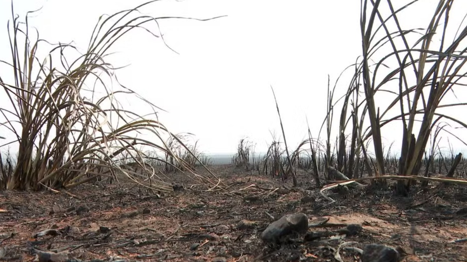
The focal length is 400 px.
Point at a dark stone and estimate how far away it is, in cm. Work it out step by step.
Location: (285, 227)
Opposite edges: (261, 236), (308, 218)
Apparent size = sqrt((308 - 261)**2 + (236 - 218)**2) = 50 px
Physical size ~ 12.0 cm
Distance from the camera = focal length * physical size / apparent size = 400 * 12.0 / 50 = 96.0 cm
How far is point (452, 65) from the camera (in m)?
1.309
